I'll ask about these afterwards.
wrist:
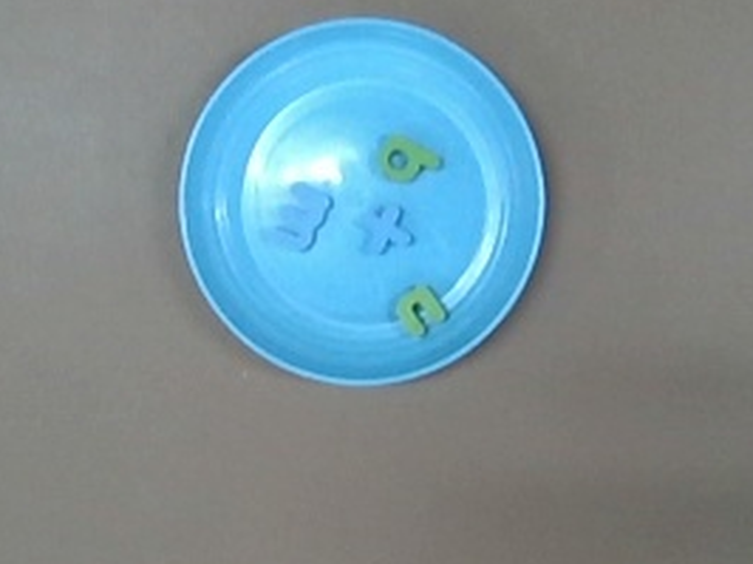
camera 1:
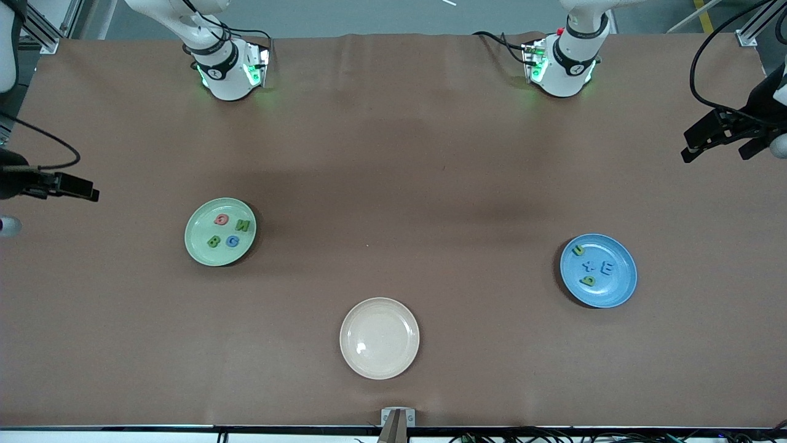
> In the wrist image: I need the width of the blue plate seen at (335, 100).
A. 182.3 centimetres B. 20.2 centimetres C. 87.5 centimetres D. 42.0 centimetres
B
